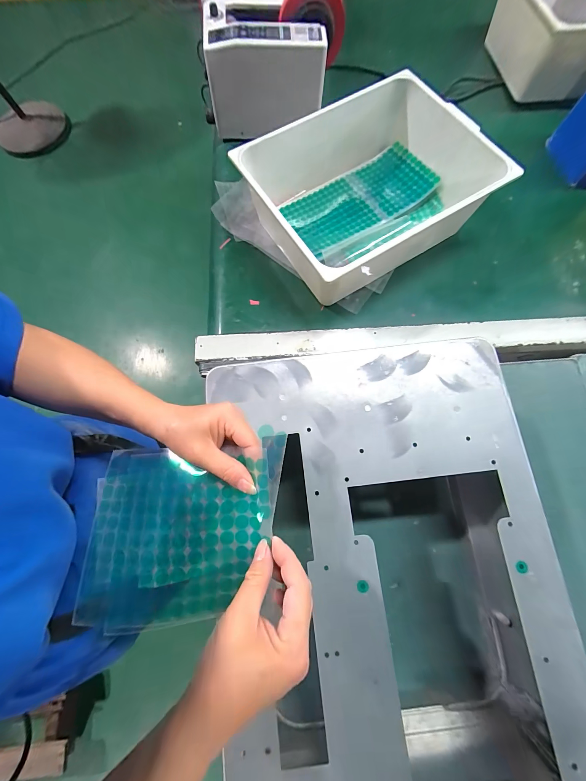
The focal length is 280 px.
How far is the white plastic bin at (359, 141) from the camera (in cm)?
48.1
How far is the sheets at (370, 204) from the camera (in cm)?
53.6
